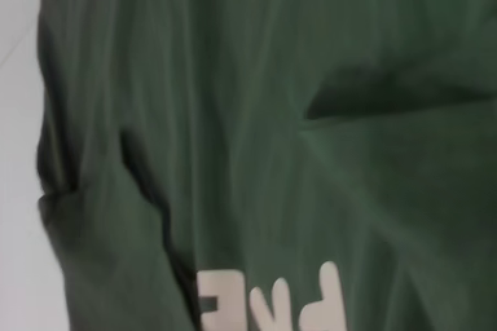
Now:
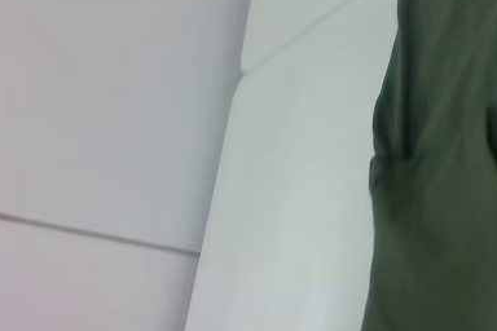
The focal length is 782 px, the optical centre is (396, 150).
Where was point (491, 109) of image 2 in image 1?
[124, 130]
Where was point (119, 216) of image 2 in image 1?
out of view
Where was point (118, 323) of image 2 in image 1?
out of view
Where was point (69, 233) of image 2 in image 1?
out of view
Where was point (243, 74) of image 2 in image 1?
out of view
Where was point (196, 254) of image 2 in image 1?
out of view
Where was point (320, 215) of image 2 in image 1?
[23, 265]
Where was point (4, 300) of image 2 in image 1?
out of view
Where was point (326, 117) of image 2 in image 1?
[9, 170]
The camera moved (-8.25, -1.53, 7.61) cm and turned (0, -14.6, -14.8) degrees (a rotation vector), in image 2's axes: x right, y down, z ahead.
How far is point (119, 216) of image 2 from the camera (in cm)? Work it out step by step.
In image 1: out of view, so can't triangulate
Estimated depth ≈ 82.4 cm
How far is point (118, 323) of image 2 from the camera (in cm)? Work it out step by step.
In image 1: out of view, so can't triangulate
Estimated depth ≈ 80.8 cm
